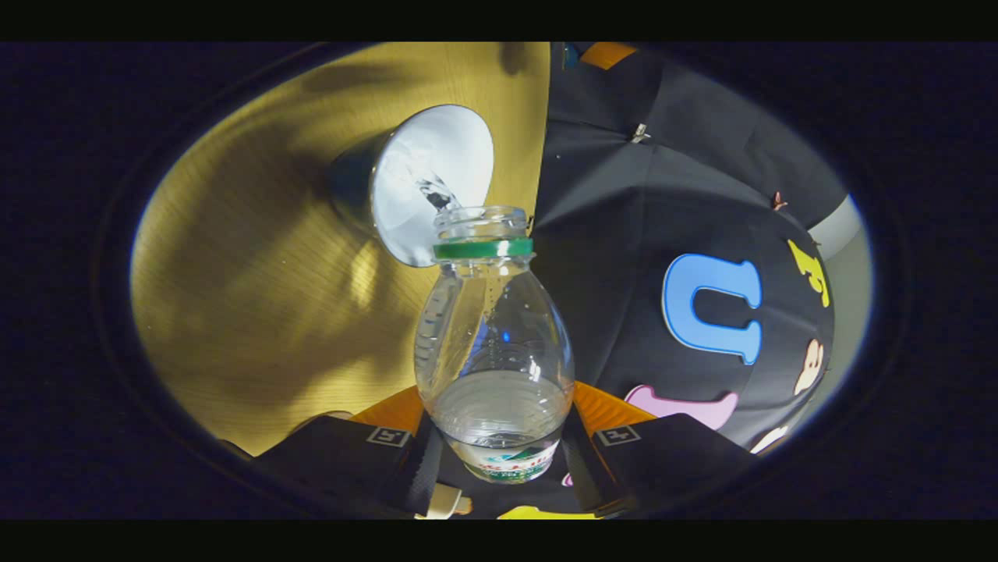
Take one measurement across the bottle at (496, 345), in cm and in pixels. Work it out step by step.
Actual size ≈ 5.9 cm
Endpoints: (415, 345), (569, 345)
Size in the image = 569 - 415 = 154 px
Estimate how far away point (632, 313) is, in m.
0.47
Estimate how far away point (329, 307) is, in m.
0.12
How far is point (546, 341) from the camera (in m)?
0.09
